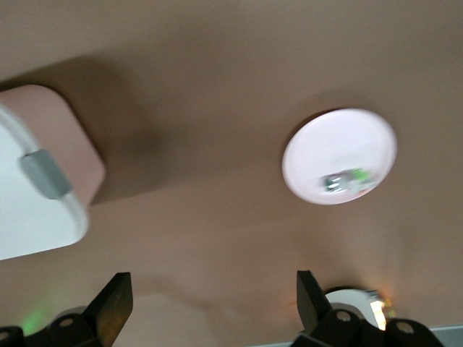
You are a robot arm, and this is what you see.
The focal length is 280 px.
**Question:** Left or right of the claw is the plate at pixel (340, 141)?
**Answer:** Right.

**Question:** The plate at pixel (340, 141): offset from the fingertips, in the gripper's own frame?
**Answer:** Right 196 mm / up 80 mm / forward 319 mm.

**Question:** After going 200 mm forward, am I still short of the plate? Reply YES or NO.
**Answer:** YES.

